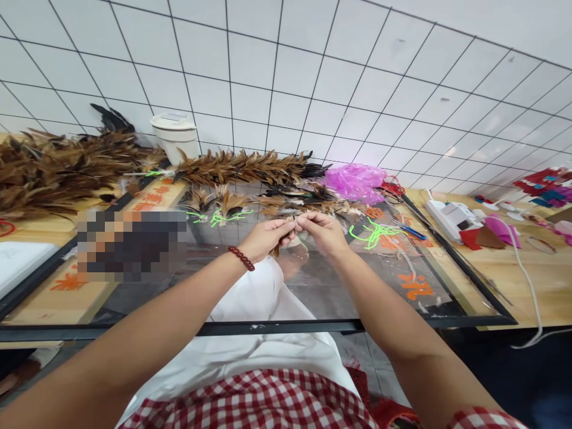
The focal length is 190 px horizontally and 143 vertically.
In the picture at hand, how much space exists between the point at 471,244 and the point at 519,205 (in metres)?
0.59

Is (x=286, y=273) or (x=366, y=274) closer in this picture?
(x=366, y=274)

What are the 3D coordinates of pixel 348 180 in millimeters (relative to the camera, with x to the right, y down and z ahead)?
(186, -135, 546)

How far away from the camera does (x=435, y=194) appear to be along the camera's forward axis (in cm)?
75.5

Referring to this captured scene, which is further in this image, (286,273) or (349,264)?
(286,273)

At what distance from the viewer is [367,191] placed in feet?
1.78

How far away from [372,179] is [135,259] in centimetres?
62.3

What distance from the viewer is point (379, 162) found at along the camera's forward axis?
2.098 feet

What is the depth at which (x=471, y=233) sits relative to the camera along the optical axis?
476 mm

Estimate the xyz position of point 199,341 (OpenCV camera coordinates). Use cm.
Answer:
(-15.2, 29.8, 34.1)

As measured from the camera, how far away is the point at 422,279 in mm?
373

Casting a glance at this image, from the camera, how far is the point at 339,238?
0.32m

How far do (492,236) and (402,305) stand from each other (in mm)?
548

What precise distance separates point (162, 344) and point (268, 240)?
192mm

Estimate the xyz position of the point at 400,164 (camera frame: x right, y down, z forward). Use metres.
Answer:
(0.406, -0.236, 0.643)

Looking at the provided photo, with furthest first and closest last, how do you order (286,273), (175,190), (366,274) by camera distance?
1. (286,273)
2. (175,190)
3. (366,274)

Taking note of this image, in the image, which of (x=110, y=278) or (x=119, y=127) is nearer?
(x=110, y=278)

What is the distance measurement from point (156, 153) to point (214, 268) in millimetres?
510

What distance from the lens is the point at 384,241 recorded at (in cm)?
45.0

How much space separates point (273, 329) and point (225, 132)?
63.1cm

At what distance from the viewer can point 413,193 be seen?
735 mm

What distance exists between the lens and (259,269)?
445 mm

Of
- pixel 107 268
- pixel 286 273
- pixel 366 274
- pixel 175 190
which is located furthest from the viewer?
pixel 286 273
